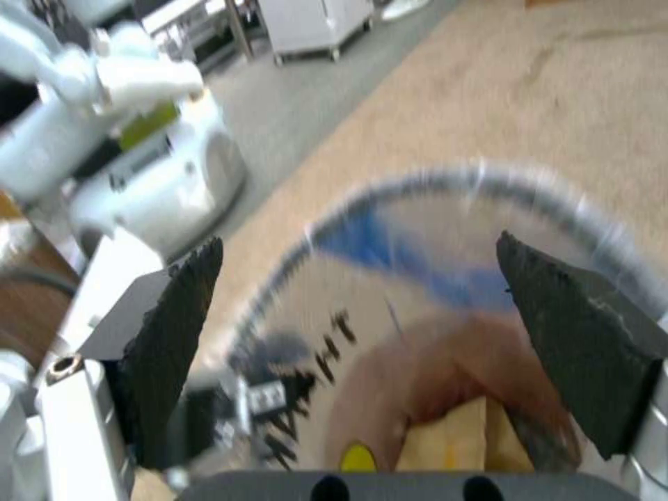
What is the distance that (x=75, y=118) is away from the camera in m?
0.918

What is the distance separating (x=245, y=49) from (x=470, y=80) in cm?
188.7

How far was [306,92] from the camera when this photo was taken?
1594 mm

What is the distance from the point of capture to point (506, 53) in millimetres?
1096

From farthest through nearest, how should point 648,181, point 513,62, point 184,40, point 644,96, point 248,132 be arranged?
point 184,40 → point 248,132 → point 513,62 → point 644,96 → point 648,181

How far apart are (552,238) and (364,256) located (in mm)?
108

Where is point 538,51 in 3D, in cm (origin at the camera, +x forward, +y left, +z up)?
(103.3, -62.8, 46.4)

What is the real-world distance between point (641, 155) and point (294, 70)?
63.23 inches

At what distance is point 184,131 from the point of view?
1.039 metres

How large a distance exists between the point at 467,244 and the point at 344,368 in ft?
0.383

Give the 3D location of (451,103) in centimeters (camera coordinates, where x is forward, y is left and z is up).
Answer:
(103.4, -36.1, 34.2)

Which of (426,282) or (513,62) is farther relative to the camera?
(513,62)

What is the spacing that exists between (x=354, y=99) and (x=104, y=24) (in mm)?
822

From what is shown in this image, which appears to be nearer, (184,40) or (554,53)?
(554,53)

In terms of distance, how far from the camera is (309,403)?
0.240 meters

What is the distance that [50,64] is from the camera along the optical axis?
0.781m

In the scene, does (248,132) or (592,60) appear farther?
(248,132)

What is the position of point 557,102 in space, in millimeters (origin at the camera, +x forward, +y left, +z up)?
(848, -563, 283)

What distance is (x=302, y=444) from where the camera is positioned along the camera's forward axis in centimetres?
23.1

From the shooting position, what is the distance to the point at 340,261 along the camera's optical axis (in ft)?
0.752

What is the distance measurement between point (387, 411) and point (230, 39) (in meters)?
2.747

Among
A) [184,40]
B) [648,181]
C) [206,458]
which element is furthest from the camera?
[184,40]

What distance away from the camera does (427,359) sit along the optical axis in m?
0.276
